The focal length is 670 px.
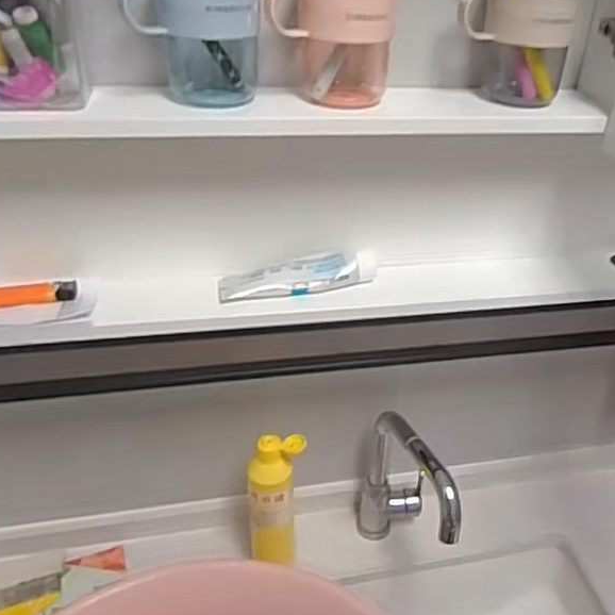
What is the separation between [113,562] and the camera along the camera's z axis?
0.895 m

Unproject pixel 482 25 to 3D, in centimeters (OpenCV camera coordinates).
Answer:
(16.9, -26.8, 62.9)

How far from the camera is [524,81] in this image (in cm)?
63.7

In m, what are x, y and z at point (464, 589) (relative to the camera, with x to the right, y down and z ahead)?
(0.227, 0.403, 0.923)

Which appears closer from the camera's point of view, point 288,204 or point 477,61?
point 477,61

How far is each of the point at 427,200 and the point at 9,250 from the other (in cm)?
47.6

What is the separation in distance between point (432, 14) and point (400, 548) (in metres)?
0.694

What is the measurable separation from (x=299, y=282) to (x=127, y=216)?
21.4 cm

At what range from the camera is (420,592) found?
927 mm

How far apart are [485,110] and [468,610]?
676mm

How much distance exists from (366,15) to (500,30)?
0.131 m

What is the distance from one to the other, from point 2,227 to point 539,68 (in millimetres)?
555

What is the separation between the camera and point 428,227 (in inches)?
33.19

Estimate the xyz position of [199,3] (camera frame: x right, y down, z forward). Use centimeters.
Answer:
(-8.2, -24.2, 55.6)

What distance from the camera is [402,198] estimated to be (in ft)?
2.775

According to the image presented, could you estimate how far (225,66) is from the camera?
0.610m

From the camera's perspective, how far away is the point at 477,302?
714 mm

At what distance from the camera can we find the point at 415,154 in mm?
836

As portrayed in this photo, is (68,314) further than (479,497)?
No

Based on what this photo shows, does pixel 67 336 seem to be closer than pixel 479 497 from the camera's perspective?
Yes

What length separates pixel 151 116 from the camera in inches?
24.64

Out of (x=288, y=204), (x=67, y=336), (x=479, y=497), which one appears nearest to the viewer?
(x=67, y=336)

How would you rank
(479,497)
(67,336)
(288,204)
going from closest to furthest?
(67,336) → (288,204) → (479,497)
